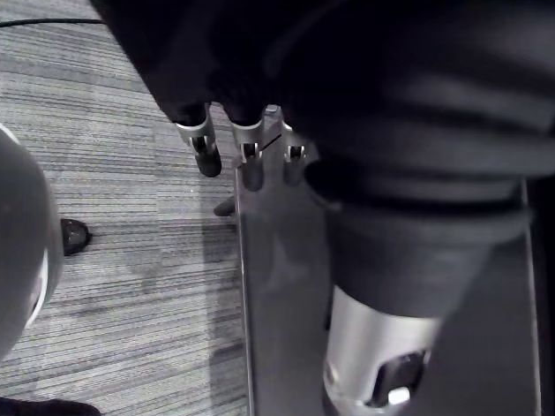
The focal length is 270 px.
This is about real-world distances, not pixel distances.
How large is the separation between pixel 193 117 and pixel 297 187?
0.173 metres

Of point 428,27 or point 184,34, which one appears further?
point 184,34

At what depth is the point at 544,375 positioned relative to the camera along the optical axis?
10.6 cm

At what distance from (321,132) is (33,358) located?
59.9 centimetres

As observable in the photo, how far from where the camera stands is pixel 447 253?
0.213ft

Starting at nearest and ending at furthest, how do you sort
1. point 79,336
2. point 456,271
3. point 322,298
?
point 456,271, point 322,298, point 79,336

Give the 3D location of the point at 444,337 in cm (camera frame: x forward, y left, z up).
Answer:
(14.2, -9.1, -7.1)

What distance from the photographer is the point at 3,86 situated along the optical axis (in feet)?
1.492

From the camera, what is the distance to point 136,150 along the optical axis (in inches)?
20.61

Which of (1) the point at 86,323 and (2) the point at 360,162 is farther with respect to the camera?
(1) the point at 86,323

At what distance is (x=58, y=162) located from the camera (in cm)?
47.3

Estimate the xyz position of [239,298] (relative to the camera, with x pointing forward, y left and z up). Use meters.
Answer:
(0.585, 0.083, -0.201)

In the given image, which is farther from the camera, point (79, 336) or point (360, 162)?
point (79, 336)

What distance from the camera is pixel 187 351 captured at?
52.8 centimetres

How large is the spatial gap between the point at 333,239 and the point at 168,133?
0.549 metres

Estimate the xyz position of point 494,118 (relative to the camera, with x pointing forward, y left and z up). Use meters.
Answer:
(0.052, -0.042, 0.017)

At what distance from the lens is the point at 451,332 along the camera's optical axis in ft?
0.455

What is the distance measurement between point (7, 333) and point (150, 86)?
16.2 centimetres

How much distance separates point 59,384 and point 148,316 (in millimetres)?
160

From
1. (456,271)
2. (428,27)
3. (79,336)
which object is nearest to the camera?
(428,27)

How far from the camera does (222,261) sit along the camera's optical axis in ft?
1.887

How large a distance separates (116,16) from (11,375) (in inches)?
23.49

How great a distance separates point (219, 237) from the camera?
22.72 inches
